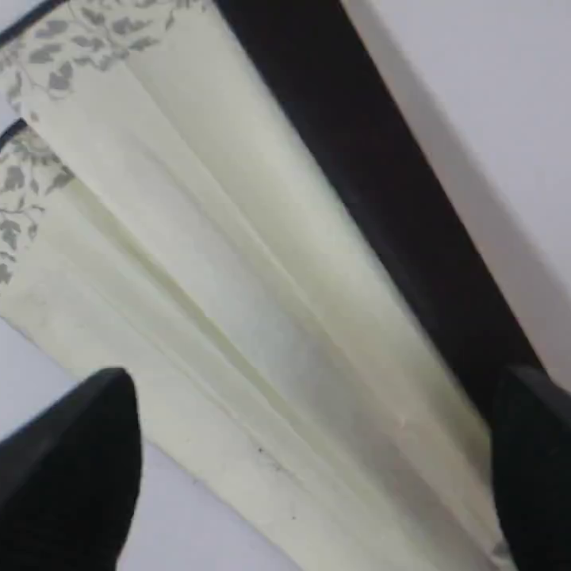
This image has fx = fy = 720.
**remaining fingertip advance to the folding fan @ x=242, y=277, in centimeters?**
7.2 centimeters

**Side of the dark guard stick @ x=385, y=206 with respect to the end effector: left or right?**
right

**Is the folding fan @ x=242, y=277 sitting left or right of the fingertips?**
left

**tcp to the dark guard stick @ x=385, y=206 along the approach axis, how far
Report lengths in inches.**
2.4 inches

